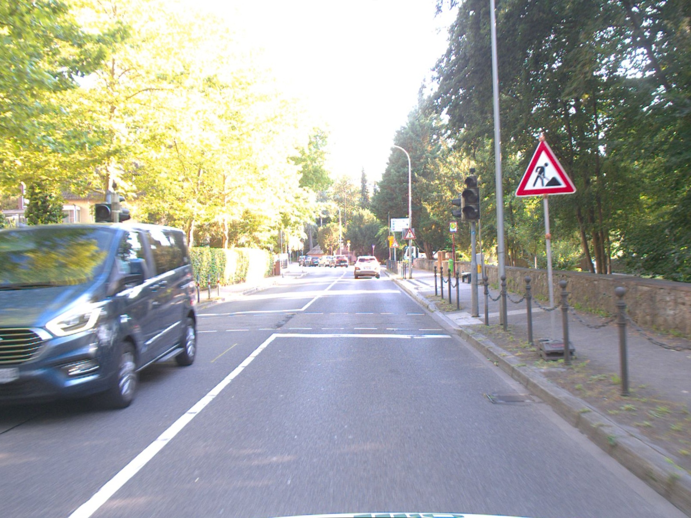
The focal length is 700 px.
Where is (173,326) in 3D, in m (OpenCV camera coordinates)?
(-2.30, 0.86, 9.46)

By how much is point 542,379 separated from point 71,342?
5.32 m

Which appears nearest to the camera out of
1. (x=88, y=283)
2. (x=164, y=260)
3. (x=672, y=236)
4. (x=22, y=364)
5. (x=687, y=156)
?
(x=22, y=364)

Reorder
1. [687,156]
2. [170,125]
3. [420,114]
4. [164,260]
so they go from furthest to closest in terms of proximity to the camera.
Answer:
[170,125]
[420,114]
[687,156]
[164,260]

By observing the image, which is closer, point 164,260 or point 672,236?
point 164,260

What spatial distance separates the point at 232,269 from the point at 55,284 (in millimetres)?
32157

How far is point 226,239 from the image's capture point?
51.1 meters

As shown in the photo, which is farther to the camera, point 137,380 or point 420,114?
point 420,114

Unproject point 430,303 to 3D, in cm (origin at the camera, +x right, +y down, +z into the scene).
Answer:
(272, 134, 2220)

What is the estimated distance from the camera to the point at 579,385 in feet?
25.3

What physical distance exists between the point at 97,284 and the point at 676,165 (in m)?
10.0

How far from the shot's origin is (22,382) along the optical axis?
7.04 metres

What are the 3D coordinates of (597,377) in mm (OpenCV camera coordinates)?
(2923, 1317, 8008)

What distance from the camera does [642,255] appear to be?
17.6m

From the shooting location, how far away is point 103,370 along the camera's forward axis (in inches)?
290

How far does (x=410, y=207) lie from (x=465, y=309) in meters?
53.5

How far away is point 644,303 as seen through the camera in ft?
41.1

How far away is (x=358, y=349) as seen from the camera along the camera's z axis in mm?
11907

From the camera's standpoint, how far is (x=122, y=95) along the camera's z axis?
27650 mm

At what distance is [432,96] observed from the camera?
56.1 ft

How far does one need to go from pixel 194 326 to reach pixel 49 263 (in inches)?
96.2

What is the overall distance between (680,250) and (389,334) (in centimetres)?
609

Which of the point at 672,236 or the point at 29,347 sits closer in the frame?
the point at 29,347
